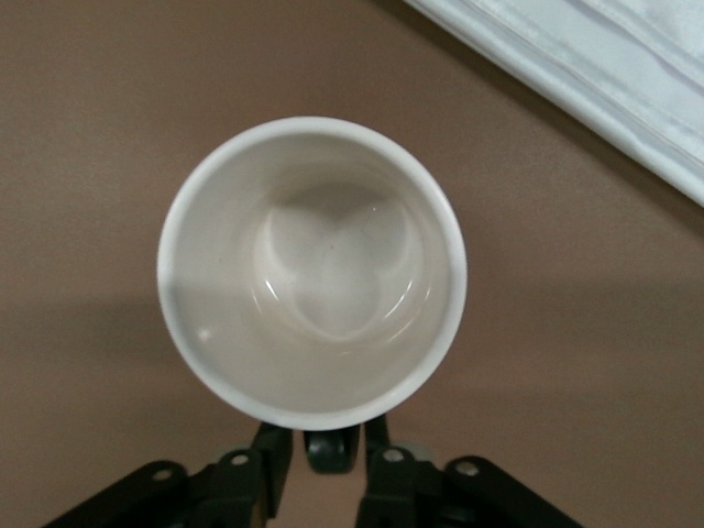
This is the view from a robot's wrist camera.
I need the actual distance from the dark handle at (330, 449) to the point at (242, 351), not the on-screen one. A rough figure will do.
Approx. 0.04 m.

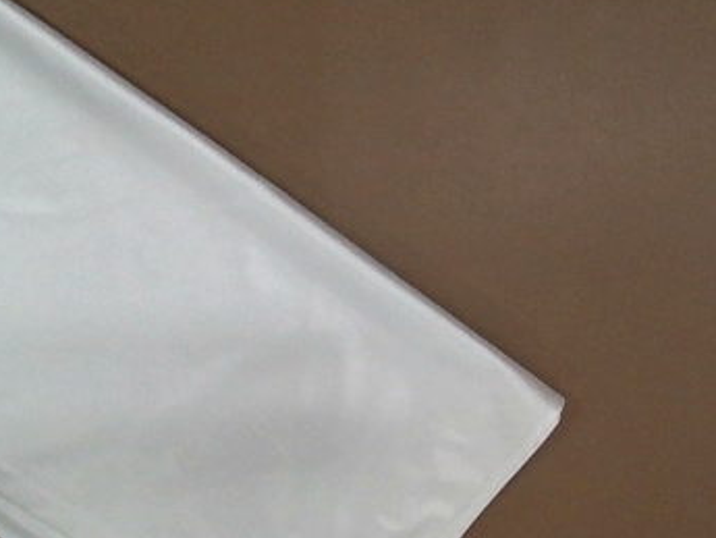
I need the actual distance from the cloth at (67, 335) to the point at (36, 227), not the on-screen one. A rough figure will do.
Approx. 0.09 m.

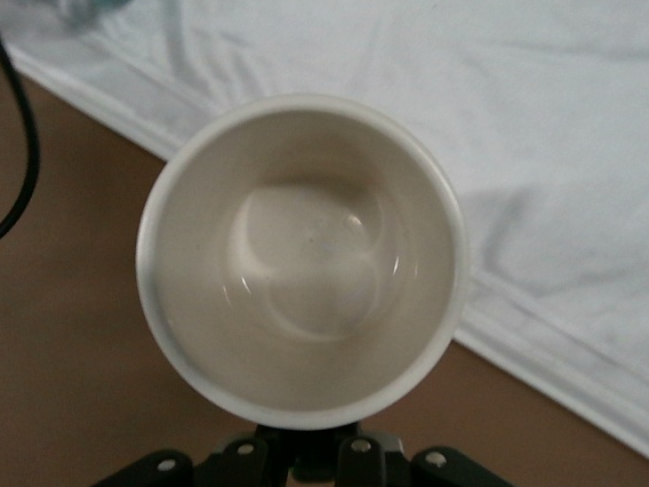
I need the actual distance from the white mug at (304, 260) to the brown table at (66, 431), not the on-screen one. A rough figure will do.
Approx. 0.30 m.

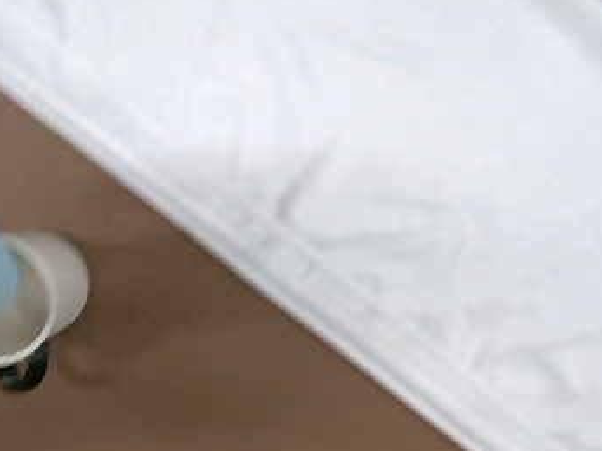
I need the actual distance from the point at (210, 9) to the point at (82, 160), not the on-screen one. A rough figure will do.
Approx. 0.15 m.

